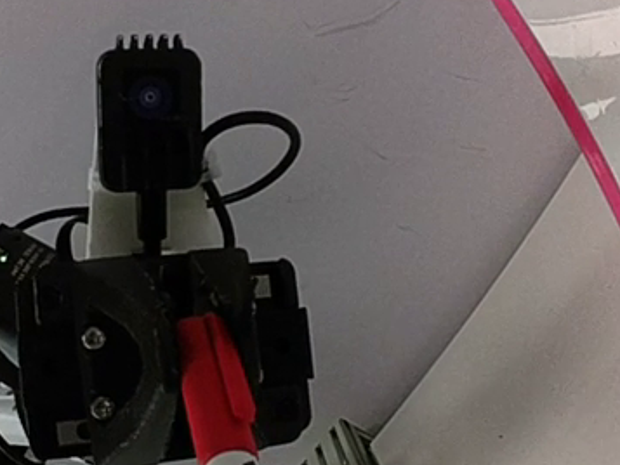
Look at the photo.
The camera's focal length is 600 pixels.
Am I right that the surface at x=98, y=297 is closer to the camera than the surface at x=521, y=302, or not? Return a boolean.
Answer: true
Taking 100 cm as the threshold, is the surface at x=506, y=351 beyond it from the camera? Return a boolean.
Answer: false
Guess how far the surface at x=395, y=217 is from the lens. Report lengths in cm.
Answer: 63.4 cm
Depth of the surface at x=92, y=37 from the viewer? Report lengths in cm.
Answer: 54.3 cm
